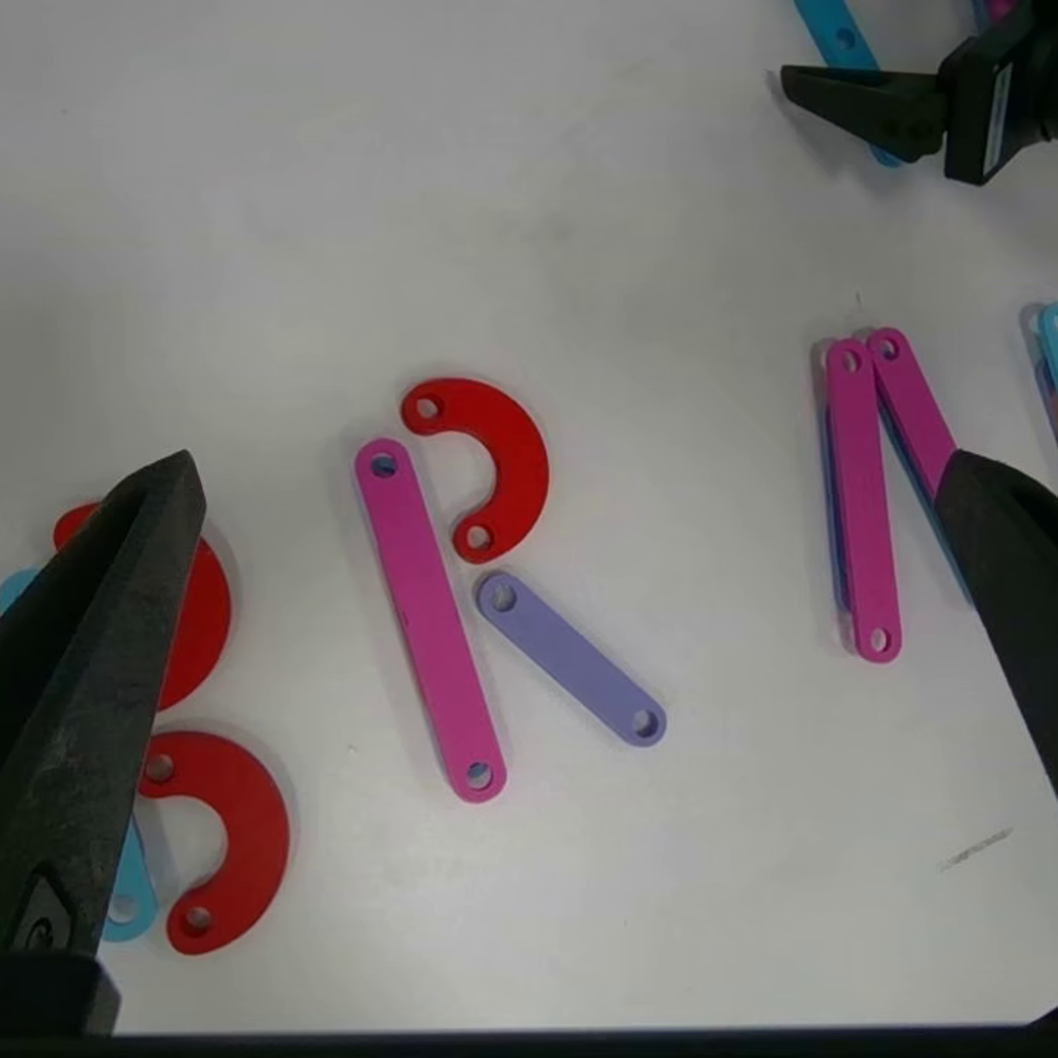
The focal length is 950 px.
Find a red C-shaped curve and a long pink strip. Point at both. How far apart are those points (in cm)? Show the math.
Red C-shaped curve: pixel (457, 406), depth ≈ 34.8 cm
Long pink strip: pixel (861, 519), depth ≈ 37.6 cm
Gap in the image plane ≈ 16.4 cm
Depth gap = 37.6 − 34.8 = 2.8 cm
Total distance = √(gap in the image plane² + depth gap²) = √(16.4² + 2.8²) = 16.6 cm
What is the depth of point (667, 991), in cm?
34.7
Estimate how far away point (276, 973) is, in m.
0.315
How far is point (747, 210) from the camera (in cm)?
39.2
